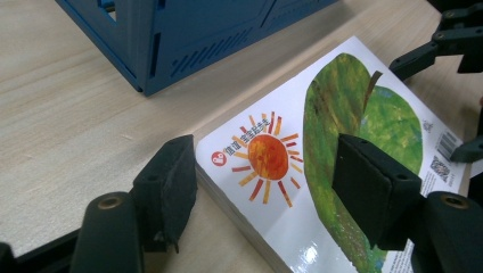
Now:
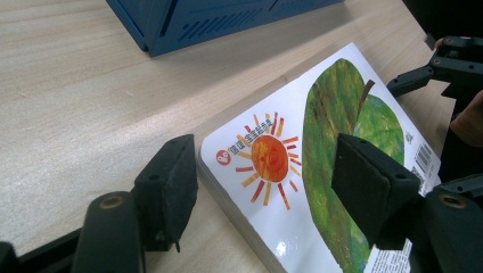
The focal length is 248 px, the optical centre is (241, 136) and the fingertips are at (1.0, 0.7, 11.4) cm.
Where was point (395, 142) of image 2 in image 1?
[411, 132]
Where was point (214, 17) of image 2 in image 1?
[203, 48]
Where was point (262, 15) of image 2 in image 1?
[254, 33]
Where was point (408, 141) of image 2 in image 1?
[426, 130]
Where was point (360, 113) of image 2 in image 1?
[367, 105]
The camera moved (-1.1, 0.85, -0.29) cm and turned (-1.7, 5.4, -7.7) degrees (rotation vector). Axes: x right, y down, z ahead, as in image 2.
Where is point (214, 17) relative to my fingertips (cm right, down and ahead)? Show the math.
Same point in image 1: (203, 48)
Lens distortion: small
With the camera's turn undone = (203, 48) rotated by (1.7, -5.4, 7.7) degrees = (191, 32)
Parallax in x = 191 - 214 = -23 px
Pixels from centre = 191 - 241 = -50 px
Depth = (focal length * move right - pixels from centre * move ahead) / parallax = (248 * (-1.1) - (-50) * (-0.29)) / (-23) = (-272.8 - 14.5) / (-23) = -287.3 / (-23) = 12.5 cm
Right of the camera = (x - centre x) * depth / focal length = (214 - 241) * 12.5 / 248 = -1.4 cm
Down from the camera = (y - centre y) * depth / focal length = (17 - 136) * 12.5 / 248 = -6.0 cm
Offset = (right, down, depth) - fingertips = (-1.4, -6.0, 12.5) - (1.0, 0.7, 11.4) = (-2.4, -6.7, 1.1) cm
Would the fingertips close on that exact spot? no
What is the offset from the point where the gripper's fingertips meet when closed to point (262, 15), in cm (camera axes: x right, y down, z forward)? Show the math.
Same point in image 1: (254, 33)
Lens distortion: small
With the camera's turn undone = (254, 33) rotated by (1.7, -5.4, 7.7) degrees = (245, 26)
Parallax in x = 245 - 262 = -17 px
Pixels from centre = 245 - 241 = 4 px
Depth = (focal length * move right - pixels from centre * move ahead) / parallax = (248 * (-1.1) - 4 * (-0.29)) / (-17) = (-272.8 - (-1.16)) / (-17) = -271.64 / (-17) = 16.0 cm
Right of the camera = (x - centre x) * depth / focal length = (262 - 241) * 16.0 / 248 = 1.4 cm
Down from the camera = (y - centre y) * depth / focal length = (15 - 136) * 16.0 / 248 = -7.8 cm
Offset = (right, down, depth) - fingertips = (1.4, -7.8, 16.0) - (1.0, 0.7, 11.4) = (0.4, -8.5, 4.6) cm
Would the fingertips close on that exact spot? no
